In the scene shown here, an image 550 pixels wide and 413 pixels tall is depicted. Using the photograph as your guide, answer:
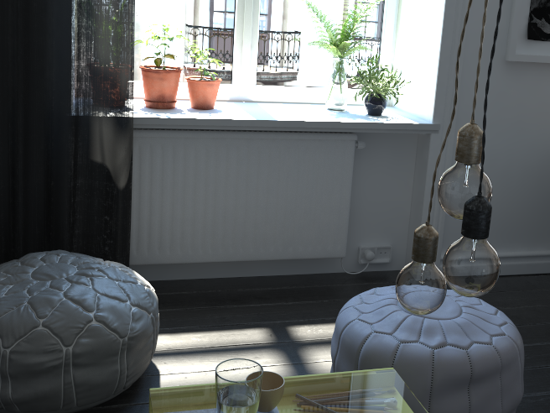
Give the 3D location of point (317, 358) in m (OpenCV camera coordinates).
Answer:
(0.16, 0.56, 2.76)

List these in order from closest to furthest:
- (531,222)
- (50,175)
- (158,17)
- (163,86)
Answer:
(50,175) → (163,86) → (158,17) → (531,222)

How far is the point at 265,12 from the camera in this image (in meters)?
3.53

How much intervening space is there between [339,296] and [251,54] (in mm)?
1230

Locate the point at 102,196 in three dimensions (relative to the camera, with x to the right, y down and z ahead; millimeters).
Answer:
(-681, -41, 2991)

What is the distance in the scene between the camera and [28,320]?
7.31ft

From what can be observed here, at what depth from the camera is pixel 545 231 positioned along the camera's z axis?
3686 mm

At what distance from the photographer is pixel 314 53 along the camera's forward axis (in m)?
3.65

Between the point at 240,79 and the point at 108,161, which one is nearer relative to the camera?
the point at 108,161

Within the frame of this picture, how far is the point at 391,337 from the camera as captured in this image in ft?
7.07

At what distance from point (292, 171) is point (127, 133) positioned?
774 mm

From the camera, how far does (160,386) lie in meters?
2.53

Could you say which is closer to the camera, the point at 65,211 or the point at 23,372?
the point at 23,372

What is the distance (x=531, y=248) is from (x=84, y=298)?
2335 mm

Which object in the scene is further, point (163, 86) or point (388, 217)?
point (388, 217)

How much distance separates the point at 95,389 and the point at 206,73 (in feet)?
4.96

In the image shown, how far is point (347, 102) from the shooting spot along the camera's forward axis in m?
3.75

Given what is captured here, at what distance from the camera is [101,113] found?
290 centimetres

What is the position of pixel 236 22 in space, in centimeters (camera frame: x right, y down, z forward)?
(-19, -88, 351)

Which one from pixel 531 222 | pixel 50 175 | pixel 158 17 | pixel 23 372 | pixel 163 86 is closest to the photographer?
pixel 23 372

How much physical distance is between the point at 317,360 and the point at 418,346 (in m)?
0.70

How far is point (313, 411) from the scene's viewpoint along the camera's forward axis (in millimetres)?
10339

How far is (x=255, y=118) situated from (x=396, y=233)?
97 cm
